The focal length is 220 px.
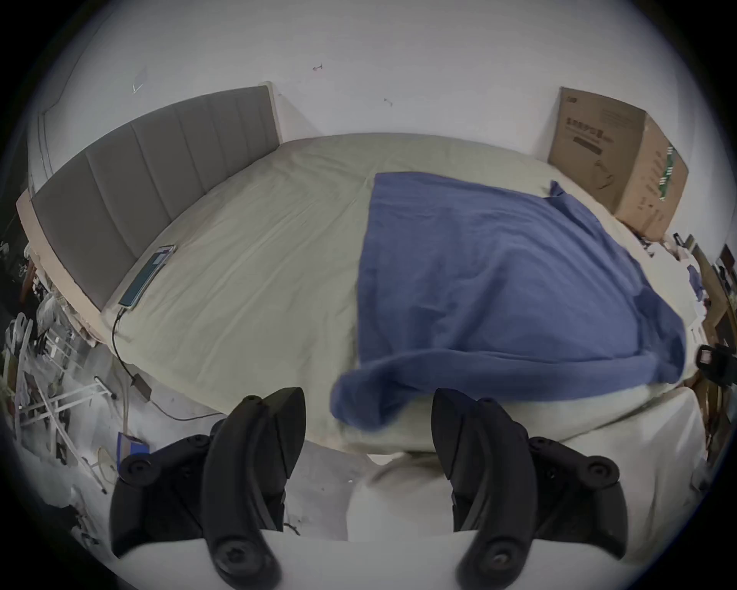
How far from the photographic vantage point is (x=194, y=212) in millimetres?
435

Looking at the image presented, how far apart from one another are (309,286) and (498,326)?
0.20 meters

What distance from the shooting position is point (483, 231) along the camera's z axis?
0.29 m

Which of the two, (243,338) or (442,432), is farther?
(243,338)

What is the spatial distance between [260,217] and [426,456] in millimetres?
419

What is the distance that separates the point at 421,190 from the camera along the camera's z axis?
1.252 feet

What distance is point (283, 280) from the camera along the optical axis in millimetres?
241

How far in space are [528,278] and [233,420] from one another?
309mm

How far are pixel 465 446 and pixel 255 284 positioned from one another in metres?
0.26

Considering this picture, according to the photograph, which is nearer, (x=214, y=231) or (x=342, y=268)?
(x=342, y=268)

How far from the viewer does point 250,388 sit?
15.8cm

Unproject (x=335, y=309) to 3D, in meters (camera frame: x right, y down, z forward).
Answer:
(-0.033, 0.013, 0.210)

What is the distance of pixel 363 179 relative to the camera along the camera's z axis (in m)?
0.43

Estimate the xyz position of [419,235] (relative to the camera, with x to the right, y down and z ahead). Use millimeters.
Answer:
(69, -83, 285)

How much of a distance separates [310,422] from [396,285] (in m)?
0.15

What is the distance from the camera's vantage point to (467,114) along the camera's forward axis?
0.76 meters

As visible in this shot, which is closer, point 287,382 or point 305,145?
point 287,382

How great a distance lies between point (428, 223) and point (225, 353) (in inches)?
12.11

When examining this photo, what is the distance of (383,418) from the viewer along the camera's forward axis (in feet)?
0.47

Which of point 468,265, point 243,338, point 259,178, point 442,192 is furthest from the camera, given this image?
point 259,178

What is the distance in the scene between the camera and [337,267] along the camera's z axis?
9.83 inches

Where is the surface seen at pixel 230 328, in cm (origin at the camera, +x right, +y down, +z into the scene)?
(-14.7, 3.5, 20.0)

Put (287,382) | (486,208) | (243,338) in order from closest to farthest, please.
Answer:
(287,382)
(243,338)
(486,208)
